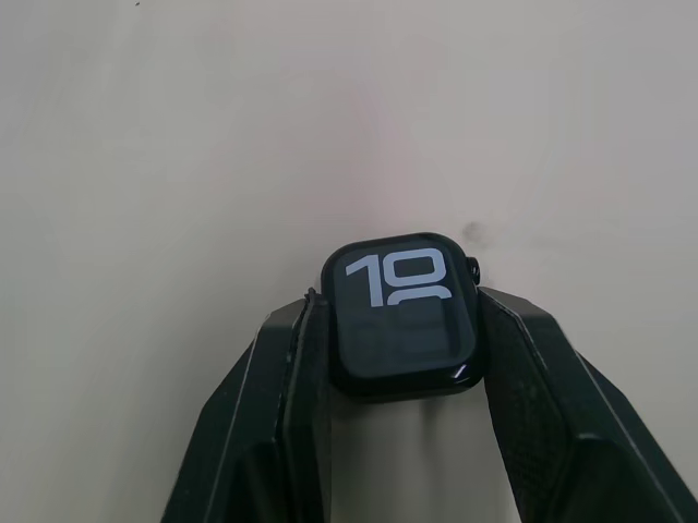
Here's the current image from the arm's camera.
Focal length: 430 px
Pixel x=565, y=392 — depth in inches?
About 2.4 in.
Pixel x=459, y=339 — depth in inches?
About 3.4 in.
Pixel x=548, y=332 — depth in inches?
About 2.8 in.
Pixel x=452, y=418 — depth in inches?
About 3.9 in.
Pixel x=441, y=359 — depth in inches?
About 3.4 in.
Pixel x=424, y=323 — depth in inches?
About 3.5 in.
